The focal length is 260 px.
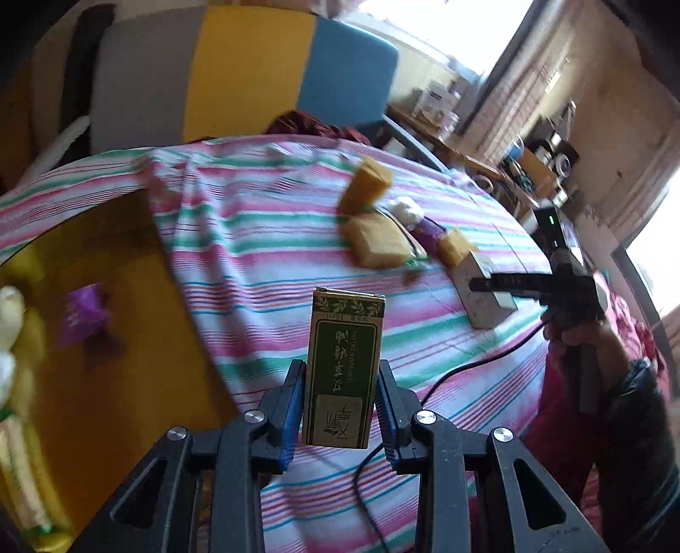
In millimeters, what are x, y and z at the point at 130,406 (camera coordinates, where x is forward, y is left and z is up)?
(139, 158, -83)

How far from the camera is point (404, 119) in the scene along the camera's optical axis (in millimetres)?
992

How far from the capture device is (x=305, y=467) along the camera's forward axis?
160 millimetres

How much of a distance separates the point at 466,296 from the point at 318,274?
205mm

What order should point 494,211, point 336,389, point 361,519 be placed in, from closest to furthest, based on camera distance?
point 336,389 < point 361,519 < point 494,211

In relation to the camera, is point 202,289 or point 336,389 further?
point 202,289

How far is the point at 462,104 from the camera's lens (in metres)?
1.140

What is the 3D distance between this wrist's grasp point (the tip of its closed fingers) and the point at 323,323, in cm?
3.5

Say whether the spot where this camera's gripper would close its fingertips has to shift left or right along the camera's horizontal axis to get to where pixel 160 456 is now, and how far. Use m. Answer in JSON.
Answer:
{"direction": "left", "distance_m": 0.049}

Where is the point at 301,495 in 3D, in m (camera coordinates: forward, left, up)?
(0.147, 0.026, -0.143)

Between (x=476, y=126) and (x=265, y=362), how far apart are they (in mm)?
1771

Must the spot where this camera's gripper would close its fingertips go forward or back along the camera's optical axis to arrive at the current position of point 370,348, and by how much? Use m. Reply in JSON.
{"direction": "back", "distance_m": 0.024}

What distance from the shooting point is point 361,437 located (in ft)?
0.336

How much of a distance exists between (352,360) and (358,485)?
129mm

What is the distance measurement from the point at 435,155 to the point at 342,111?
42.4 cm

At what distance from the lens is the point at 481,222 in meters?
0.548

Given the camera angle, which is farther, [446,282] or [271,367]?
[446,282]

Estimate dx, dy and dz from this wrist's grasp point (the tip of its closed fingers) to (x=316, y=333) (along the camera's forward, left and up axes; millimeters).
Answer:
(-25, 8, 20)

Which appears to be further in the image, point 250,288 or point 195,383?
point 250,288

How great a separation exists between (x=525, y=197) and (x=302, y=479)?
1.993m

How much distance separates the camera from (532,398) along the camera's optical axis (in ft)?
0.890

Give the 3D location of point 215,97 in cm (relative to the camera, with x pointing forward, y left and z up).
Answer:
(58.2, 39.2, 63.9)

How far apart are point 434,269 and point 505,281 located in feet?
0.420

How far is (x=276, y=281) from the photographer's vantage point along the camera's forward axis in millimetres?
247

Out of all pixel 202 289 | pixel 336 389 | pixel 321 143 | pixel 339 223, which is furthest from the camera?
pixel 321 143

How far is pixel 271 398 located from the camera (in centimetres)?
8.7

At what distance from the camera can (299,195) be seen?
342 millimetres
